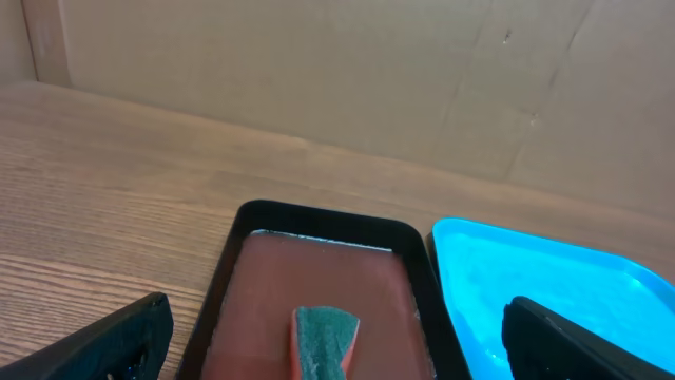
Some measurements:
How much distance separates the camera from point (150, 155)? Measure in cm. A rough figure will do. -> 46 cm or so.
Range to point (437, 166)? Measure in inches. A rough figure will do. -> About 25 in from the camera.
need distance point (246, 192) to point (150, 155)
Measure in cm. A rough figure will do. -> Roughly 15 cm in a straight line.
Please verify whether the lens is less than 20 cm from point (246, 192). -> nope
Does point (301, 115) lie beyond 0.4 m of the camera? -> yep
